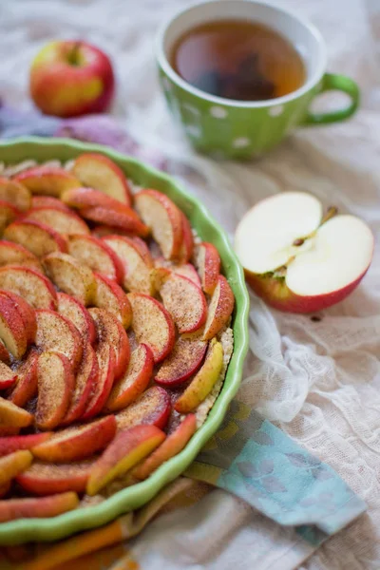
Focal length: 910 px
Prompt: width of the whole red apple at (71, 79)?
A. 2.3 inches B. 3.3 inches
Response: A.

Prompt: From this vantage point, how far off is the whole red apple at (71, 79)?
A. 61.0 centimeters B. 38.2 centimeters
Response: A.

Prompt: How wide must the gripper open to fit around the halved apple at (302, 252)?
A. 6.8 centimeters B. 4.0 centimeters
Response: A.

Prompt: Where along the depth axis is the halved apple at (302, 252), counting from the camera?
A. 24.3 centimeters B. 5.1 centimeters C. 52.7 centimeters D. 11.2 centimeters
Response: C.

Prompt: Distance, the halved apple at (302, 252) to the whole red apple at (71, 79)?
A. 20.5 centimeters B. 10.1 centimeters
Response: A.

